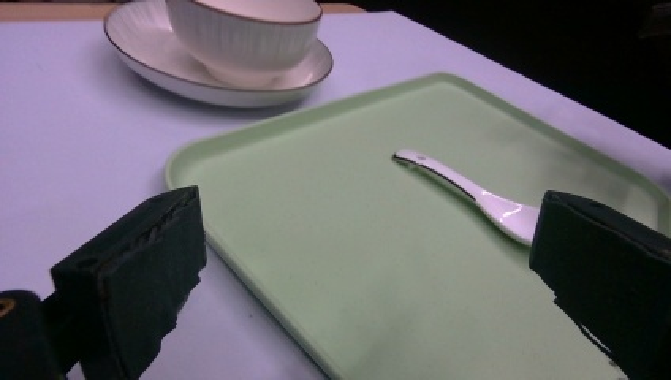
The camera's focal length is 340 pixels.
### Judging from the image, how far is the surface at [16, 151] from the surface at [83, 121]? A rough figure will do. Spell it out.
Four centimetres.

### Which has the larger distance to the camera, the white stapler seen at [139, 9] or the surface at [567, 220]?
Not visible.

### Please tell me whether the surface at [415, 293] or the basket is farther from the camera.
No basket in this image.

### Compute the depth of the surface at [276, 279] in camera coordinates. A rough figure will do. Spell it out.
Sixteen centimetres.

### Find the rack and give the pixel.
Not found.

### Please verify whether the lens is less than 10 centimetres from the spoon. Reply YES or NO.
NO.

